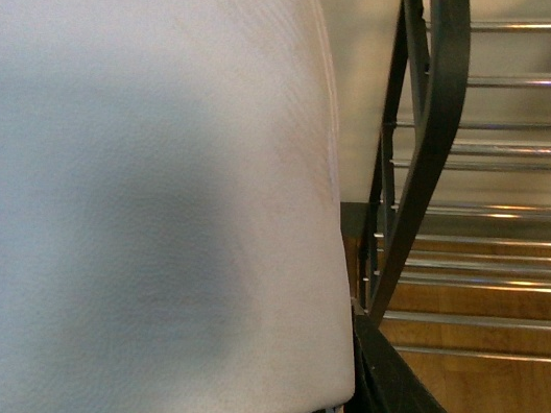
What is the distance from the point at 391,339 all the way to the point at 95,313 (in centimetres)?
66.4

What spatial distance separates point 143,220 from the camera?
0.209ft

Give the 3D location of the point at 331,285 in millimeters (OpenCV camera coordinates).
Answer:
(10, 14, 75)

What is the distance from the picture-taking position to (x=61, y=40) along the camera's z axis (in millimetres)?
69

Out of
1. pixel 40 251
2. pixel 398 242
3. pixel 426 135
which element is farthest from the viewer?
pixel 398 242

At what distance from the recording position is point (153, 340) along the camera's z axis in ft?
0.200

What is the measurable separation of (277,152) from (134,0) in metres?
0.035

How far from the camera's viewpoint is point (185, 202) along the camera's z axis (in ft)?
0.213

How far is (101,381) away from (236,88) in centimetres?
4.9

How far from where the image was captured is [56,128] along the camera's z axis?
66 mm

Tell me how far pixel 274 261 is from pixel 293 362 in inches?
0.65

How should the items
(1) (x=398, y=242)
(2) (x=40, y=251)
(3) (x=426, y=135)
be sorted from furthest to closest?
(1) (x=398, y=242), (3) (x=426, y=135), (2) (x=40, y=251)

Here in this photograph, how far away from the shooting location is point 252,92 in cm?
7.0

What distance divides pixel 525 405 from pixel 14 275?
0.739m

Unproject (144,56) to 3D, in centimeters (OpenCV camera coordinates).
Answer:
(-2.1, -2.4, 6.8)

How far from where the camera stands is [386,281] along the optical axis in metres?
0.395

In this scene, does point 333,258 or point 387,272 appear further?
point 387,272

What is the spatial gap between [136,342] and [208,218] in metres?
0.021

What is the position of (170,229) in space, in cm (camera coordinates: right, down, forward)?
(-1.6, 0.4, 6.4)

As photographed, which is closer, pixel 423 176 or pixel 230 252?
pixel 230 252

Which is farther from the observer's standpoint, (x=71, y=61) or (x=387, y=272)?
(x=387, y=272)

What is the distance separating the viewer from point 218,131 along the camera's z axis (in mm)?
67

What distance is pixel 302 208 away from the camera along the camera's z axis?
7.1cm
